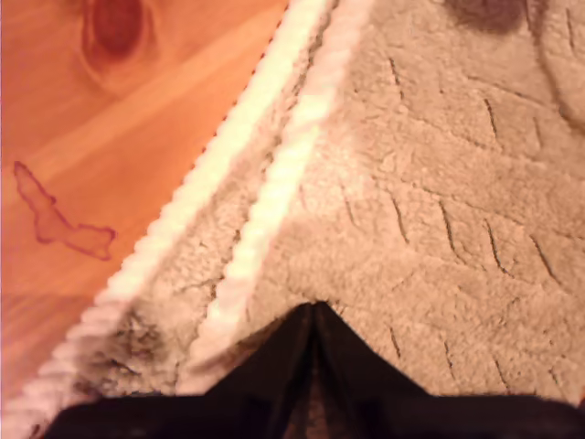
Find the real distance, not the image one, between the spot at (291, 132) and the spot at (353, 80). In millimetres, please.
28

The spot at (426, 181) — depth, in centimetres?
14.3

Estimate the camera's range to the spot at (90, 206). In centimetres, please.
12.7

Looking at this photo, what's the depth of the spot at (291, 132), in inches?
5.3

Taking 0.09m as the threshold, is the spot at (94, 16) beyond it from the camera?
yes

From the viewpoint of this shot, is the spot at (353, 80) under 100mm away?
no

